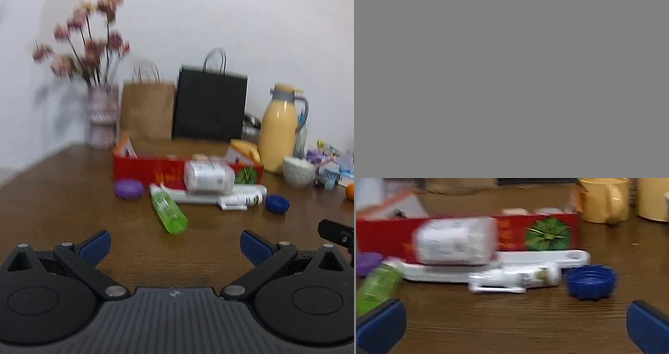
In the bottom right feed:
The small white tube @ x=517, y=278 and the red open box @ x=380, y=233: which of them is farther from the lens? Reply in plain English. The red open box is further away.
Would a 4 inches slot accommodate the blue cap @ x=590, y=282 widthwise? yes
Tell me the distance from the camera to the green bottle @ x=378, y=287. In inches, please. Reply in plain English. That's 13.0 inches.
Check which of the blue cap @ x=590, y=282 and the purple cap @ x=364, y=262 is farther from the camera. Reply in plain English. The purple cap is more distant.
